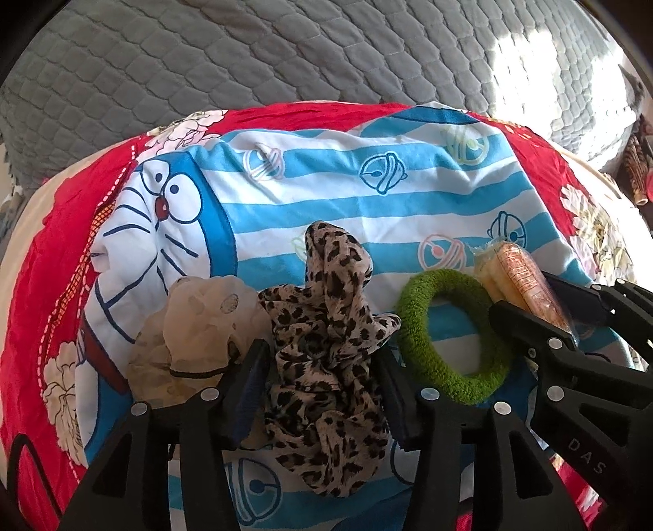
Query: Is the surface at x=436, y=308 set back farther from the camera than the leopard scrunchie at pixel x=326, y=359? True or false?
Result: True
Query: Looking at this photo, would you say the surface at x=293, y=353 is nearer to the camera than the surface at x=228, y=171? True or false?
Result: True
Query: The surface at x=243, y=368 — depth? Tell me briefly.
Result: 8.6 centimetres or so.
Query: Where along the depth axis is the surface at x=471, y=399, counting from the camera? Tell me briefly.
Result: Roughly 10.1 centimetres.
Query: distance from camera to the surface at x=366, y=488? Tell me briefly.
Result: Roughly 9.2 centimetres from the viewpoint.
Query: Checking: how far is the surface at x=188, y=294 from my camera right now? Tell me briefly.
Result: Estimated at 9.9 centimetres.
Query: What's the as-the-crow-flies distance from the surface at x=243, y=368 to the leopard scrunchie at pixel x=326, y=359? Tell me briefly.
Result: Best guess: 3.3 centimetres.
